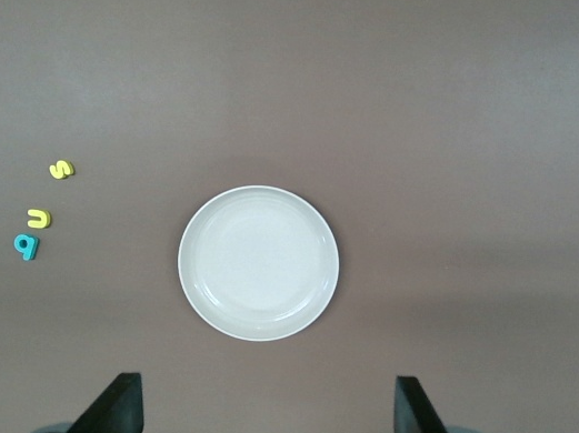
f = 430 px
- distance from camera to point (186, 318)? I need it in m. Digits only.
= 0.571
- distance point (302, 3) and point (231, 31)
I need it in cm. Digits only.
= 9.0
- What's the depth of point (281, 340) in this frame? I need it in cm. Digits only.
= 57.0
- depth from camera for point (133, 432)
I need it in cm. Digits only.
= 14.1
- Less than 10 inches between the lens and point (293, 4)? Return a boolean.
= false
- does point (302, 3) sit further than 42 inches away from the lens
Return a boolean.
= false
